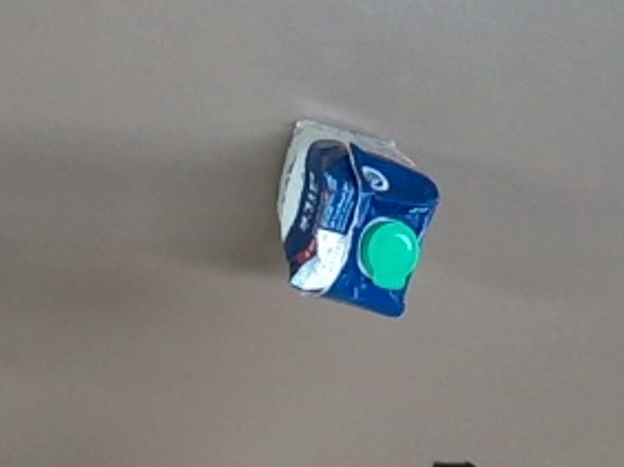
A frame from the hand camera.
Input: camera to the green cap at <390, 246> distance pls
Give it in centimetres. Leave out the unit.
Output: 44.6
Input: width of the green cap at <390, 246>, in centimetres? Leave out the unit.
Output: 3.0
